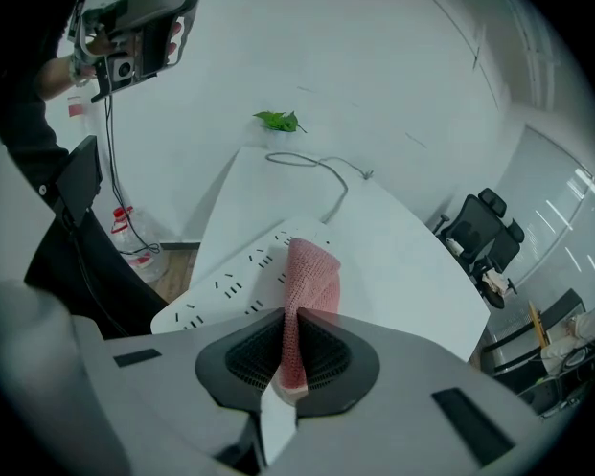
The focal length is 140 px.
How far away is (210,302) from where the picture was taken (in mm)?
105

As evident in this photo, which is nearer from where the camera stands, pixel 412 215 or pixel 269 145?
pixel 412 215

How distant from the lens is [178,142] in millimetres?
511

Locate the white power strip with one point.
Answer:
(227, 277)

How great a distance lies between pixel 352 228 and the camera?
27.7 cm

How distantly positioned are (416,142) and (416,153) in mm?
94

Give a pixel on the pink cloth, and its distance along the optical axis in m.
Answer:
(312,271), 0.118 m

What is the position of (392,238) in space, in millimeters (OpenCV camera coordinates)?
(211, 0, 290)

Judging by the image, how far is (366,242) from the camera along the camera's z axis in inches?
10.04

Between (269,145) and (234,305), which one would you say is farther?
(269,145)

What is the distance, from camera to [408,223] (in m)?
0.367

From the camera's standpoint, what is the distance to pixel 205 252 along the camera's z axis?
16.8 cm

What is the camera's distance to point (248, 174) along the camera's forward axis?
0.367 m

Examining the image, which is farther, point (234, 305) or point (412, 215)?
point (412, 215)

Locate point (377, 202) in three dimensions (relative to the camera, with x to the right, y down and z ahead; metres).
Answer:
(0.250, -0.111, 0.416)

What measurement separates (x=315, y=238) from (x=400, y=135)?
1.057 meters

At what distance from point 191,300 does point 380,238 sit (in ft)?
1.045

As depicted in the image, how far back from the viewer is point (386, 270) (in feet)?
0.706

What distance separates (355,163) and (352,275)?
85.3 centimetres
